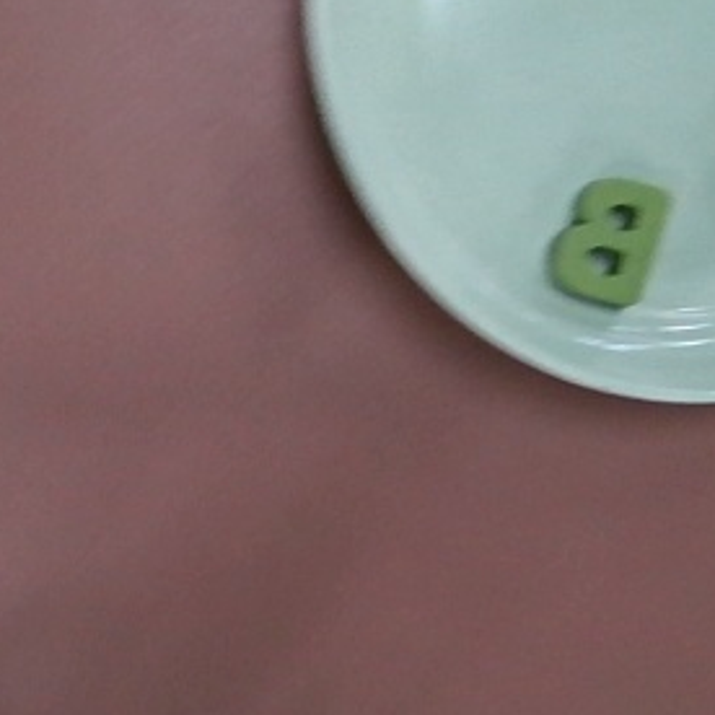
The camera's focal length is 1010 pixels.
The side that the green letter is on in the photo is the right.
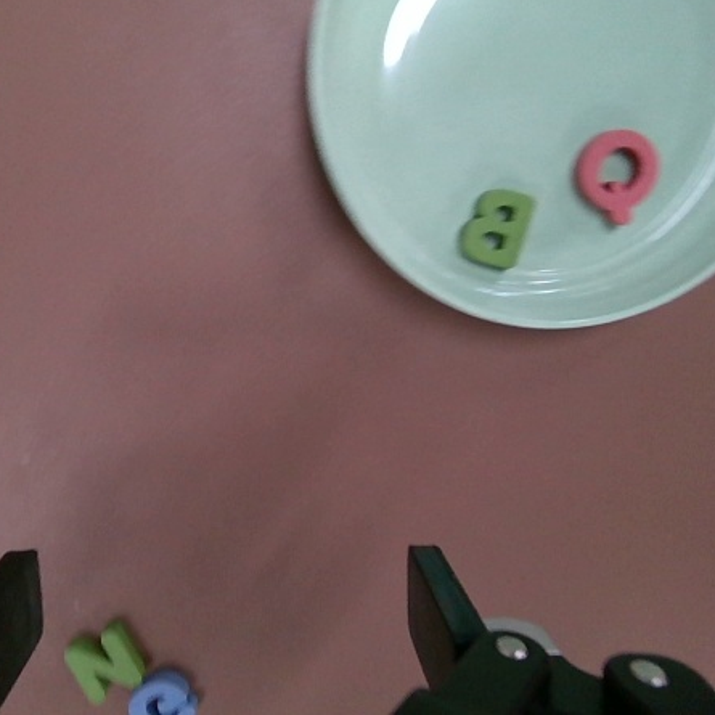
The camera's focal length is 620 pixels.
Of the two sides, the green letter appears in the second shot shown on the right.
